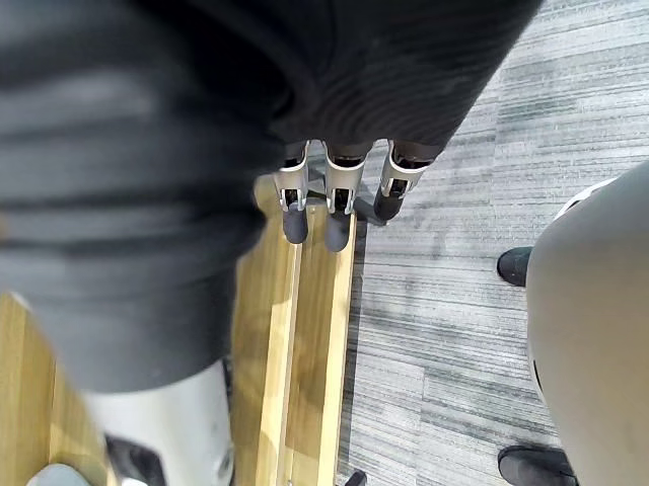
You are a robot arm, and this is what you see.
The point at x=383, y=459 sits 57.3 cm from the camera.
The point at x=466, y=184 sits 52.6 cm from the camera.
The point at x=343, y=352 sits 53.6 cm from the camera.
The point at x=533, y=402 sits 46.4 cm from the camera.
